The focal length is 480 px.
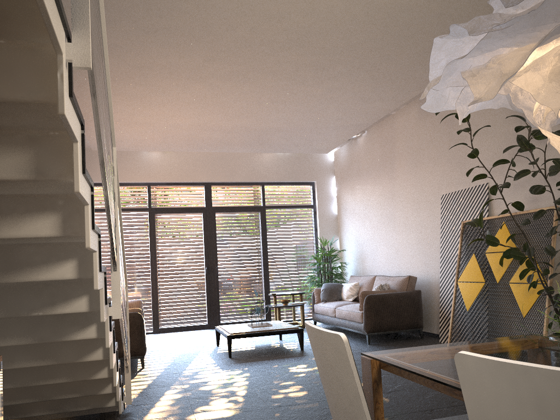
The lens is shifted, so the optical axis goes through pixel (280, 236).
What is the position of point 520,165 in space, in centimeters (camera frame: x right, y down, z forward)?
(266, -78, 534)

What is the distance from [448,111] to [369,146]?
233 centimetres

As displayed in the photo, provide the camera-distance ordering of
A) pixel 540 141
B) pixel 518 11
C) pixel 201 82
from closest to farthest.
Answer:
pixel 518 11, pixel 540 141, pixel 201 82

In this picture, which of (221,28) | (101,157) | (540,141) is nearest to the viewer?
(101,157)

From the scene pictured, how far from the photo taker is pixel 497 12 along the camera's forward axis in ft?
4.64

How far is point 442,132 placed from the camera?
6.68m

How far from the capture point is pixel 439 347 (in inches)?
90.7

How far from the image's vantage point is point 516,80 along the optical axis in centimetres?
155

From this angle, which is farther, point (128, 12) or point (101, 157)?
point (128, 12)

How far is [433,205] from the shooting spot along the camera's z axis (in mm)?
6941

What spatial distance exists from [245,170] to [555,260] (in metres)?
6.25

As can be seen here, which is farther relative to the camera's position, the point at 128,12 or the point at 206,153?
the point at 206,153

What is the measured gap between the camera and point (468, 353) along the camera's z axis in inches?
43.7

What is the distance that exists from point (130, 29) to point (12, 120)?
3434 millimetres

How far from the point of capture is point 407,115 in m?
7.53

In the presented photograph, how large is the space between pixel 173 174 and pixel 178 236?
3.98 feet

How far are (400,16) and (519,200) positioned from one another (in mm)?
2405

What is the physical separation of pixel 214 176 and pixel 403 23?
18.5ft

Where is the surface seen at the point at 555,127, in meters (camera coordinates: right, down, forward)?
(2.78, -1.10, 4.88)

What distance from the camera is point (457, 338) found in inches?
232

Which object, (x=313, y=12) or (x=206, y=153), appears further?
(x=206, y=153)

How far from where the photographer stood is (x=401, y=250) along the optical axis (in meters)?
7.86

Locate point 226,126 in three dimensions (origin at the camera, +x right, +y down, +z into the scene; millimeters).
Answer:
(-848, -1759, 7701)
